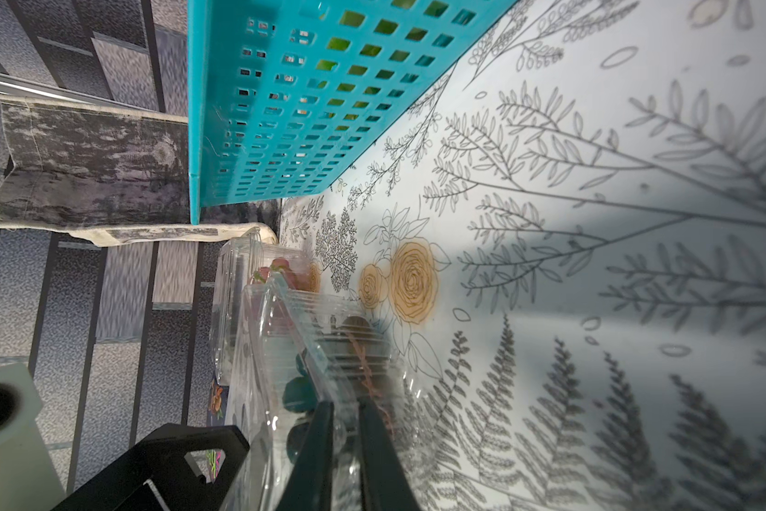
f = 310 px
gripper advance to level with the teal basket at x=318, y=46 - 6.5 centimetres.
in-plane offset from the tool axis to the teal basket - Left by 1.0 centimetres, up by 9.7 centimetres.
